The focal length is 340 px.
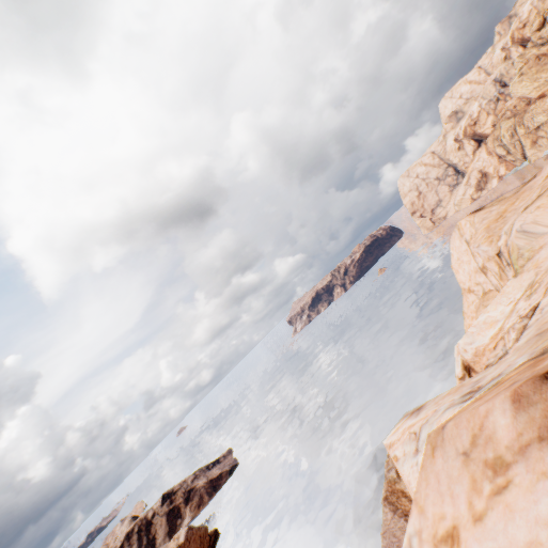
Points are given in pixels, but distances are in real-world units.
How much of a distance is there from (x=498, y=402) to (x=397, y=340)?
82342 millimetres

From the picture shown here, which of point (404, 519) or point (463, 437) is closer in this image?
point (463, 437)

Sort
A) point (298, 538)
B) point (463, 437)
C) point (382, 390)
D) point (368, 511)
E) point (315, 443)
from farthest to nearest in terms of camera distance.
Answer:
point (315, 443) > point (382, 390) > point (298, 538) > point (368, 511) > point (463, 437)

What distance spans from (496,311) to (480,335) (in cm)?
146

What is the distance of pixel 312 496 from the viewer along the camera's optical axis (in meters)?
56.6

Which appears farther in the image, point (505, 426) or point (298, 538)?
point (298, 538)

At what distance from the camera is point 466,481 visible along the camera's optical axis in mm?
4204

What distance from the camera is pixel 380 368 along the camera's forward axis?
249ft

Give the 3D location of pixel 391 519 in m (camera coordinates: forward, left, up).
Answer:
(37.57, -12.34, -25.68)

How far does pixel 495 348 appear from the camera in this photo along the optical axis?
15.7 meters

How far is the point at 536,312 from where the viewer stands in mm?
11793

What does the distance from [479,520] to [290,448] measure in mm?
85165

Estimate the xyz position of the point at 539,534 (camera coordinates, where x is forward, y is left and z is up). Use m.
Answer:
(2.91, -2.14, -2.09)

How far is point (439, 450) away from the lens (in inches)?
194

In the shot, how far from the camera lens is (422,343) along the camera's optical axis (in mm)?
69273

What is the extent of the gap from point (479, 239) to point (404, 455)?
2002 cm

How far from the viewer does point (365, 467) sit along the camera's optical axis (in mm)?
51278

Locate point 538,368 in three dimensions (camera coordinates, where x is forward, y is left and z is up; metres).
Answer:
(4.38, -3.29, -1.15)

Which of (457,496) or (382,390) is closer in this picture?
(457,496)

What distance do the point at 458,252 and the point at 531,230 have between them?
17.3 meters

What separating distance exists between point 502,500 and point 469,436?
979mm

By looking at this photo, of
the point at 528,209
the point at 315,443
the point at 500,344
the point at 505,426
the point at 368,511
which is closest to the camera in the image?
the point at 505,426

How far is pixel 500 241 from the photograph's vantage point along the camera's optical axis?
22.1 meters
